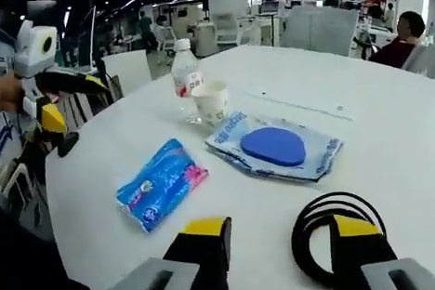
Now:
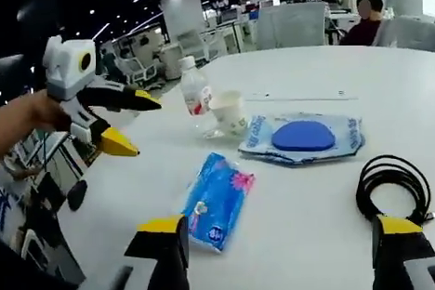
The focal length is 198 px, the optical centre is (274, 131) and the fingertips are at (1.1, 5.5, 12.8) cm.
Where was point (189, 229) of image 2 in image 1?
[129, 202]
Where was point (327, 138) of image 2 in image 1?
[297, 155]
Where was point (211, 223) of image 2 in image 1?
[150, 204]
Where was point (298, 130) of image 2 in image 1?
[272, 138]
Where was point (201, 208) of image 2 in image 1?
[147, 187]
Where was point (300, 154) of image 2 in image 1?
[261, 164]
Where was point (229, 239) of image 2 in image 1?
[159, 224]
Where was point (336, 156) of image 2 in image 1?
[295, 177]
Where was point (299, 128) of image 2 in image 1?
[273, 136]
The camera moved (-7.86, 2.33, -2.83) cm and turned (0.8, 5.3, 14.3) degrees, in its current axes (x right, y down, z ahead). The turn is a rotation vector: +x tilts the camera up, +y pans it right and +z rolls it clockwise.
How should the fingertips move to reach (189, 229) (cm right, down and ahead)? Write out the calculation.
In image 1: (129, 202)
Lens distortion: too large to triangulate
Estimated depth: about 21.5 cm
Right of the camera: about -11.0 cm
Down from the camera: about 12.6 cm
From the fingertips = (right, down, depth) - fingertips = (-11.0, 12.6, 21.5) - (1.1, 5.5, 12.8) = (-12.1, 7.1, 8.7) cm
Between the fingers? no
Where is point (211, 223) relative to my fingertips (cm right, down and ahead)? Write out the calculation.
In image 1: (150, 204)
Lens distortion: too large to triangulate
Estimated depth: about 23.3 cm
Right of the camera: about -8.4 cm
Down from the camera: about 12.3 cm
From the fingertips = (right, down, depth) - fingertips = (-8.4, 12.3, 23.3) - (1.1, 5.5, 12.8) = (-9.5, 6.8, 10.5) cm
Between the fingers? no
